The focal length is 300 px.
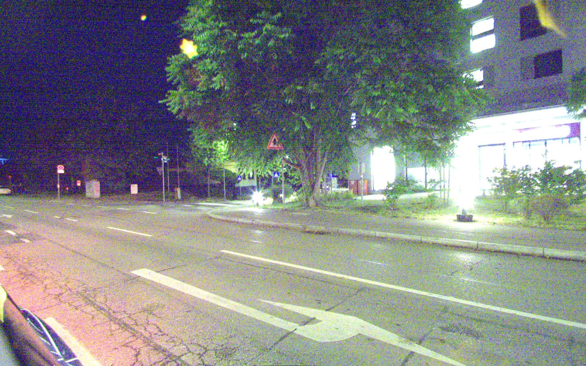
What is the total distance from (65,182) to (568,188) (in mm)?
48603

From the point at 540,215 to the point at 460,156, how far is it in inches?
110

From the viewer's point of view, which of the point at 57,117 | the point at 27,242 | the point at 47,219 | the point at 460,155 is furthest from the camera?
the point at 57,117

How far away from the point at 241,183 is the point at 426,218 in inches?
1466

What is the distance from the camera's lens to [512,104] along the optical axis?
17312 millimetres

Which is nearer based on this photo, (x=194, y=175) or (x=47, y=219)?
(x=47, y=219)

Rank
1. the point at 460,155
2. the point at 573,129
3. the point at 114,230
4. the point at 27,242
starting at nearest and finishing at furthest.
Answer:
1. the point at 27,242
2. the point at 114,230
3. the point at 460,155
4. the point at 573,129

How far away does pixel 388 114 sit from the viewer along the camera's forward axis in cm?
860

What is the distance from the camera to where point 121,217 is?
1346cm

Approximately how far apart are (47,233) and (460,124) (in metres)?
14.1

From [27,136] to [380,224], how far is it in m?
55.1

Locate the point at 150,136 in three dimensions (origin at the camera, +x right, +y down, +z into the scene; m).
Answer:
(-15.32, -4.98, 33.93)

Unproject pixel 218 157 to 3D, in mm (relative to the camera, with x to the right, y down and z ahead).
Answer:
(-7008, -2349, 30295)

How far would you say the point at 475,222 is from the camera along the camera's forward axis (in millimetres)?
8285

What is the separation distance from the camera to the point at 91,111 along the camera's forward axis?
29779 millimetres

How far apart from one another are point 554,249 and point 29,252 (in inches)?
412

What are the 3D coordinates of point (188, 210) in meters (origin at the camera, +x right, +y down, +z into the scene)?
(-5.68, 1.60, 17.28)

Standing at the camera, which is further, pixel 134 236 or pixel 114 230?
pixel 114 230

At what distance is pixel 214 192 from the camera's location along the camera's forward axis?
38.4 m

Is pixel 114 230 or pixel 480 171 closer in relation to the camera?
pixel 114 230

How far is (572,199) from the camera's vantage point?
756 centimetres

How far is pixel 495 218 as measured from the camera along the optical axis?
345 inches

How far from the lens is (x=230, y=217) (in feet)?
37.4
